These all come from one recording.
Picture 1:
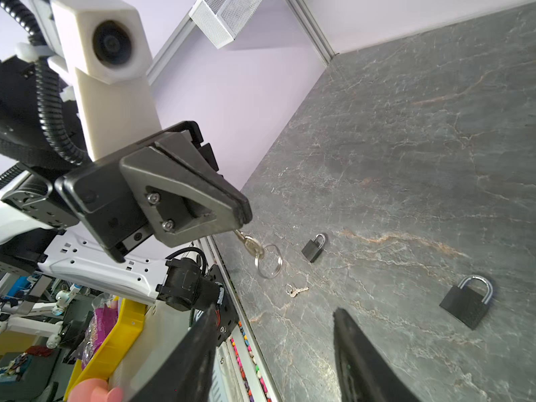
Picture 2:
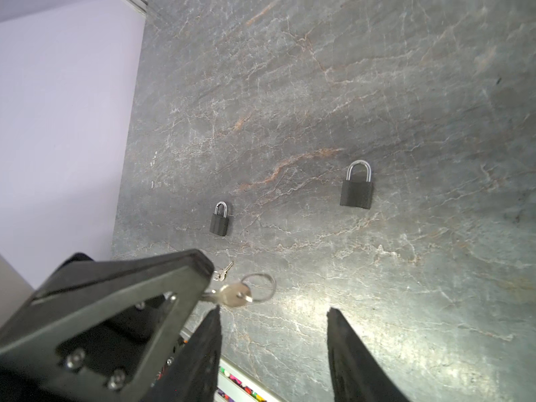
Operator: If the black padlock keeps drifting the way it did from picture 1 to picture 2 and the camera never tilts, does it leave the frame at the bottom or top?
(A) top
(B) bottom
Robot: A
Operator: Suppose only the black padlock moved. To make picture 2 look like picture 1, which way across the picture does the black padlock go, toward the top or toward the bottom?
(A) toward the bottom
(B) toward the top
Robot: A
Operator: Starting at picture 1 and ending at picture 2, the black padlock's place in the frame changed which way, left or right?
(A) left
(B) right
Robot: A
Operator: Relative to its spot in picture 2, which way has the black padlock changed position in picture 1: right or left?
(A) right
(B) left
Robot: A
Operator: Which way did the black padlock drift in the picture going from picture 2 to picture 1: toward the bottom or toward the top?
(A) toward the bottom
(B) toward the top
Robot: A
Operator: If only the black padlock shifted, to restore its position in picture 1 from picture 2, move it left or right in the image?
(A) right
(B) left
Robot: A
